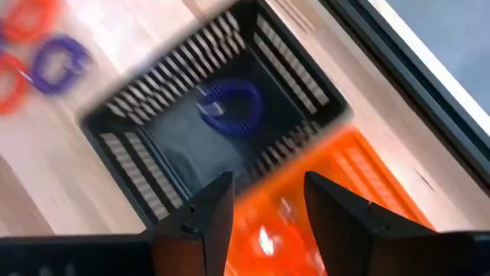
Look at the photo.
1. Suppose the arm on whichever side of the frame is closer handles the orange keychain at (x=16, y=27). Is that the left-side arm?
yes
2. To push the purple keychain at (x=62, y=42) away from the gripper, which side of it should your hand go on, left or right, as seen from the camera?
right
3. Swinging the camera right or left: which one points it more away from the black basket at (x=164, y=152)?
right
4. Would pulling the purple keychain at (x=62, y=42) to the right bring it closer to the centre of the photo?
yes
